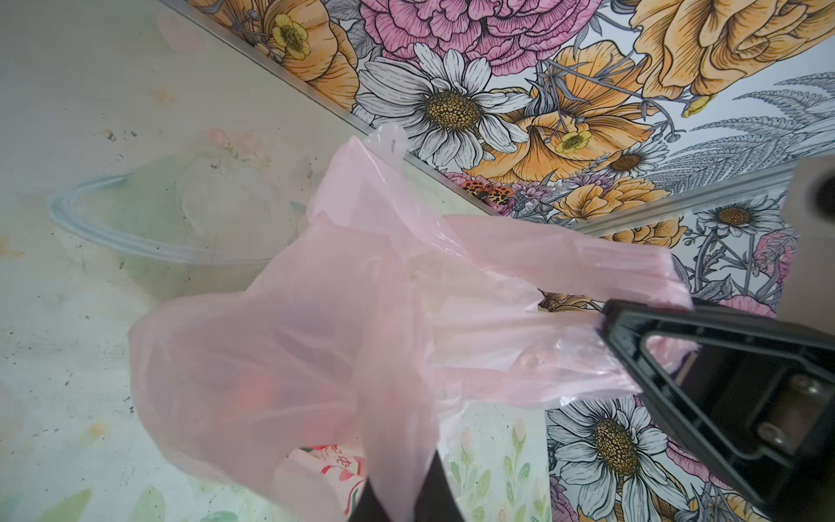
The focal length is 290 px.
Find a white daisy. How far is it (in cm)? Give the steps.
Pixel: (436, 100)
Endpoints: (386, 58), (511, 152)
Apparent size = √((511 − 386)² + (152 − 58)²) = 156 px
True size ≈ 31.0 cm
Depth = focal length × true size / apparent size = 290 × 31.0 / 156 = 57.6 cm
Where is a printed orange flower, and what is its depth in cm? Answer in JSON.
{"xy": [709, 42], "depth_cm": 41.3}
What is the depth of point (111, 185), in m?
0.32
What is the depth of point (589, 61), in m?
0.45
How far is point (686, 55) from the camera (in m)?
0.43
